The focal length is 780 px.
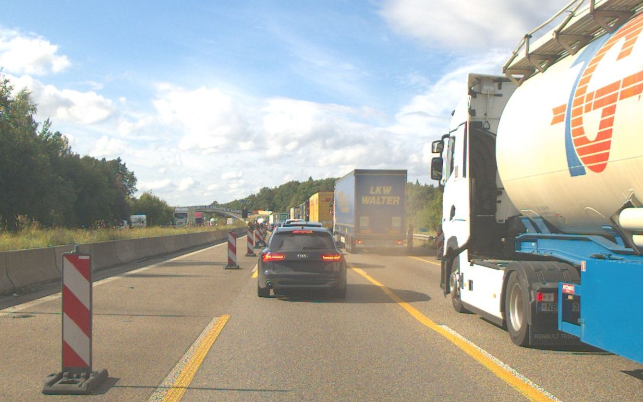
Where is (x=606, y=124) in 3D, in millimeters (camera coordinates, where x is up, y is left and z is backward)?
(688, -2692, -7425)

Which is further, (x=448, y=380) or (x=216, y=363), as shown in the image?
(x=216, y=363)

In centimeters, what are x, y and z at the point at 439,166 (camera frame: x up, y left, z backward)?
(60, -220, -1457)

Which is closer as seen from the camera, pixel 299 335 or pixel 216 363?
pixel 216 363

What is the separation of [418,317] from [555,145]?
4793 millimetres

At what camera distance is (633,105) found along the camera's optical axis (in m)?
6.86

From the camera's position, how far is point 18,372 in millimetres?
7668

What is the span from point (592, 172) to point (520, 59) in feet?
9.81

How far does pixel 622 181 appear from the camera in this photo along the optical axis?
297 inches

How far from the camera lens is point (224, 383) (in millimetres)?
7362

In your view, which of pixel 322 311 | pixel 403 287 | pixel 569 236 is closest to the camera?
pixel 569 236

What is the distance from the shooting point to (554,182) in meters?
9.23

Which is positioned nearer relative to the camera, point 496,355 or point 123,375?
point 123,375

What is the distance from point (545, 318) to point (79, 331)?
5391 mm

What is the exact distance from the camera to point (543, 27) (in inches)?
379

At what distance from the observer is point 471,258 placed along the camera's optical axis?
12836 millimetres

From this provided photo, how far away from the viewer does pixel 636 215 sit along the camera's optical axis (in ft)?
23.0

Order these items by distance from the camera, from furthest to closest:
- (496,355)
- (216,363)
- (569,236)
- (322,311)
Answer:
1. (322,311)
2. (569,236)
3. (496,355)
4. (216,363)

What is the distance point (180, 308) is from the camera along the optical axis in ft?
45.1

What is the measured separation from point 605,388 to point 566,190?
242cm

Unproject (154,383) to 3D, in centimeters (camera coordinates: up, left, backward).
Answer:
(-165, 158, -727)

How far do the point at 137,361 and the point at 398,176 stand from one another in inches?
1182

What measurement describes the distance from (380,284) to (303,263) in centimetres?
488
